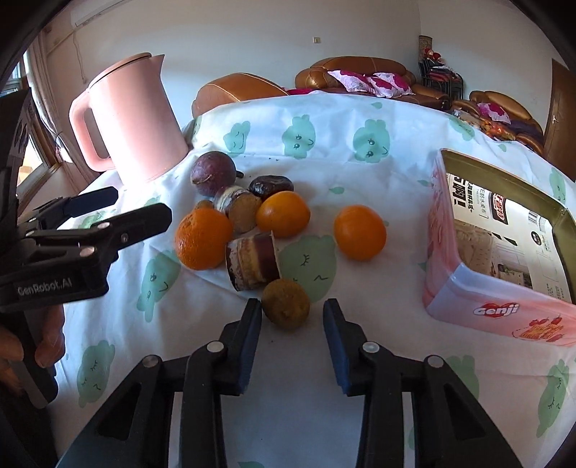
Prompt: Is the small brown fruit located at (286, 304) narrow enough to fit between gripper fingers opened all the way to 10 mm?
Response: No.

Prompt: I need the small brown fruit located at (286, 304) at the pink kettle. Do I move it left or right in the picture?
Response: Left.

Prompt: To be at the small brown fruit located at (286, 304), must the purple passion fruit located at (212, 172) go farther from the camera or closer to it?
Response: Closer.

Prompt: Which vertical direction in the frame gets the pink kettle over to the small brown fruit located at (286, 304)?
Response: Down.

